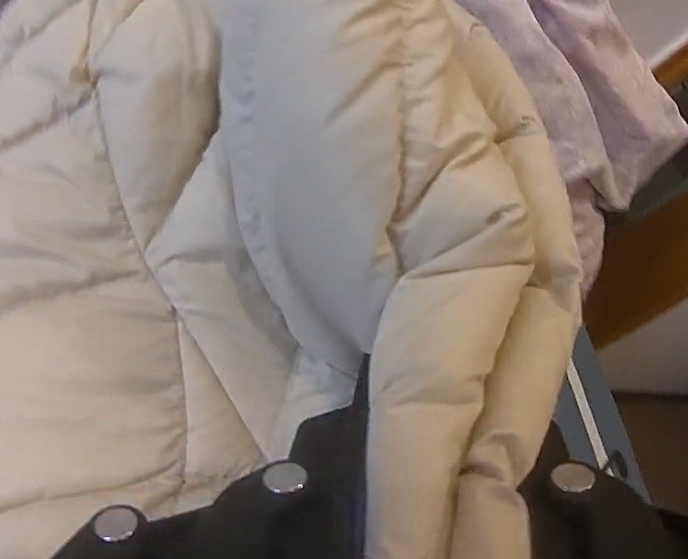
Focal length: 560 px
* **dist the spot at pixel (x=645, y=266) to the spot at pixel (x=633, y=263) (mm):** 50
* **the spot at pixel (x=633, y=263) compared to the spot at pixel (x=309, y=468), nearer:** spot at pixel (x=309, y=468)
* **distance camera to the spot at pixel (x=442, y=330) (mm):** 84
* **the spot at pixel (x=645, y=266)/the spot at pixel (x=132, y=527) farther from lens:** spot at pixel (x=645, y=266)
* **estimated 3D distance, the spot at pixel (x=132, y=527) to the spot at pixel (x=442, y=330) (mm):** 55
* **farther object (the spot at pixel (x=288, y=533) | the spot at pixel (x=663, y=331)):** spot at pixel (x=663, y=331)
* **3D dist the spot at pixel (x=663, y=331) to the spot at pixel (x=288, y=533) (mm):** 2009
